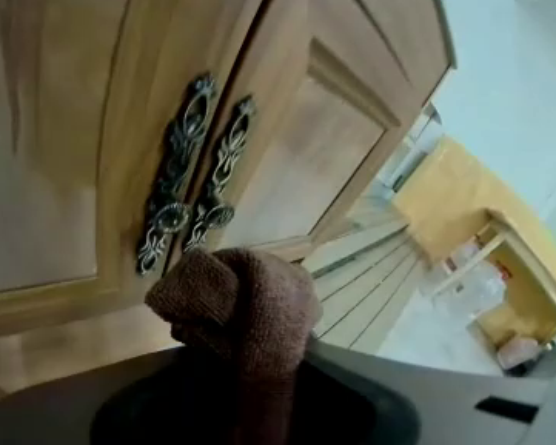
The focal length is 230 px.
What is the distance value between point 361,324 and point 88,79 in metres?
0.95

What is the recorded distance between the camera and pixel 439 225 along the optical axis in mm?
1929

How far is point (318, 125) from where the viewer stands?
0.599 ft

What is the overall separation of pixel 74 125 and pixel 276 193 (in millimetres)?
167

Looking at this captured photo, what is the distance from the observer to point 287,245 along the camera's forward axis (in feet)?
1.05

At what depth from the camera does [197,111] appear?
0.336 ft

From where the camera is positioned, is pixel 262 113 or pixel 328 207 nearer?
pixel 262 113

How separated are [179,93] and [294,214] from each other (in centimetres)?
20.0

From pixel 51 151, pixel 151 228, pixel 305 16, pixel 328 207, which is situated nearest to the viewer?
pixel 51 151

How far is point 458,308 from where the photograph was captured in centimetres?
139.7

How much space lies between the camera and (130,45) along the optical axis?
0.07 m

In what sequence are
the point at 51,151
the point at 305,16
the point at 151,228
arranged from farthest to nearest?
the point at 151,228, the point at 305,16, the point at 51,151

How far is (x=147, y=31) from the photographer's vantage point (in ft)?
0.21

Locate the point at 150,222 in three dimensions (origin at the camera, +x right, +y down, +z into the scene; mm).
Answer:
(-78, 0, 130)

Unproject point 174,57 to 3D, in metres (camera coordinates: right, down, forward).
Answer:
(-0.041, -0.069, 0.079)

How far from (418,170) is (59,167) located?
2450 mm

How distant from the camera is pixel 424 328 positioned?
1.10m

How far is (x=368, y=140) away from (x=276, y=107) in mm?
162

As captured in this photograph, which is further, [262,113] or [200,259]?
[262,113]

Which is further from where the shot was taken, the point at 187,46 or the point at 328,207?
the point at 328,207

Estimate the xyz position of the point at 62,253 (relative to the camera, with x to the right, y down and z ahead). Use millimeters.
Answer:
(-131, 19, 107)

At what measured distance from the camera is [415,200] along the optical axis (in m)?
2.05

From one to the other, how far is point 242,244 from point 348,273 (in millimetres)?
853
